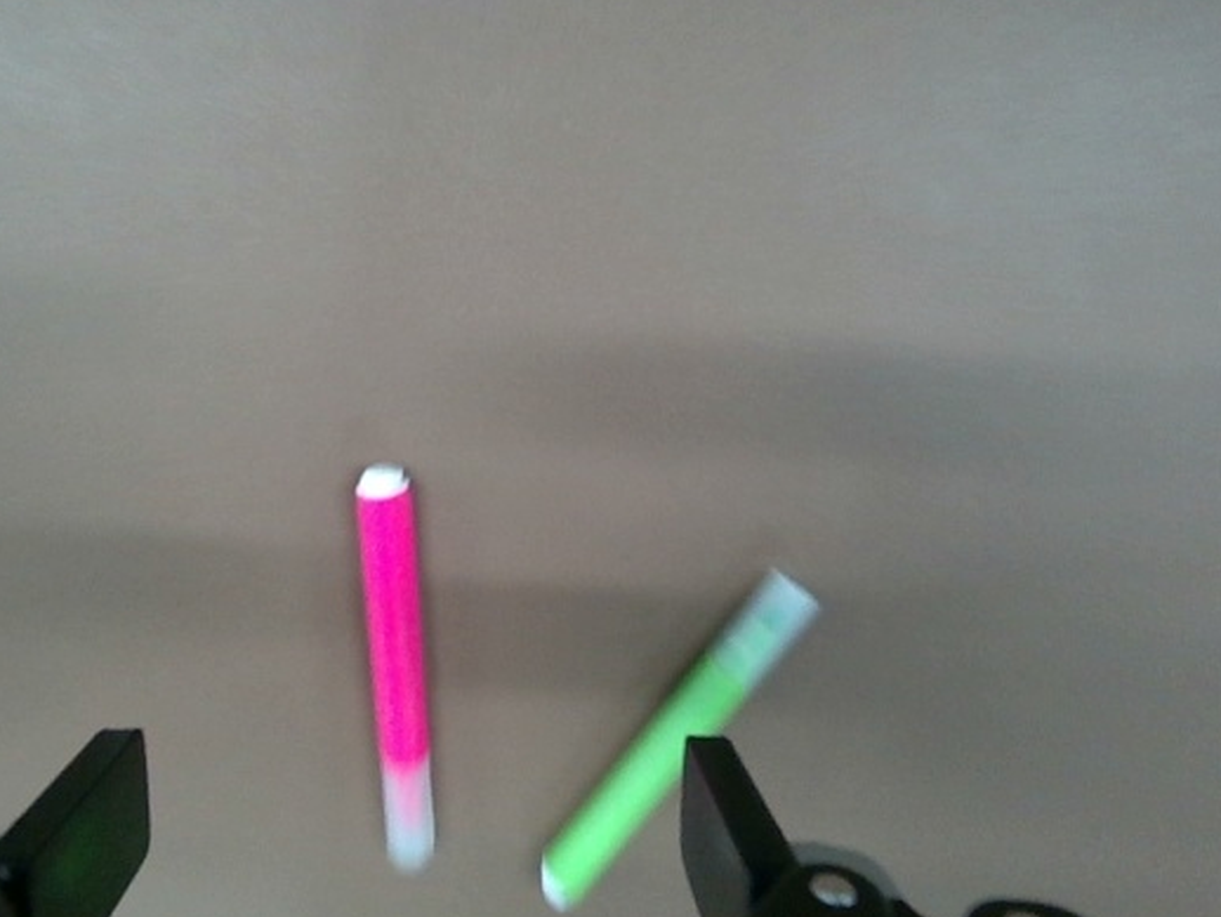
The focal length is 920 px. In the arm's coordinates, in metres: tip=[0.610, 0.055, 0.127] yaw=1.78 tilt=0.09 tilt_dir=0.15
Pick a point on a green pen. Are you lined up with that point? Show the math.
Green pen: at (779, 609)
Going straight down, the gripper lands at: (447, 540)
Offset right in the image ≈ 0.101 m
Offset up in the image ≈ -0.021 m
Image right, in the arm's axes = (cos(yaw), sin(yaw)) = (cos(1.78), sin(1.78)) = (-0.208, 0.978)
Image up, in the arm's axes = (-sin(yaw), cos(yaw)) = (-0.978, -0.208)
Move = offset right · image right + offset up · image up = 0.101 · (-0.208, 0.978) + (-0.021) · (-0.978, -0.208) = (0.000, 0.103) m
New position = tip + move = (0.610, 0.055) + (0.000, 0.103) = (0.610, 0.158) m
Distance to move = √(0.000² + 0.103²) = 0.103 m
Lined up (within 0.02 m)? 0.103 ≥ 0.02, so no
